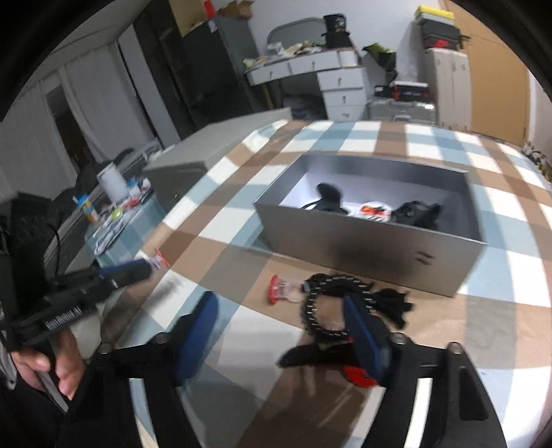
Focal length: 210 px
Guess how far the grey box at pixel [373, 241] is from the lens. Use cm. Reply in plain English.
I'd say 13.9 cm.
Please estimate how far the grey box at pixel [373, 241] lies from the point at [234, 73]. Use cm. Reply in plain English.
That's roughly 202.8 cm.
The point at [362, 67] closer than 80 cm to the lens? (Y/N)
N
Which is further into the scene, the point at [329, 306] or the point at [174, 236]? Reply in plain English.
The point at [174, 236] is farther.
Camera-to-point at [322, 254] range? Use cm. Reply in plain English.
It's about 18.0 cm away.
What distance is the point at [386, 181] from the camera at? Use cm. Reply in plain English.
Close to 19.5 cm.
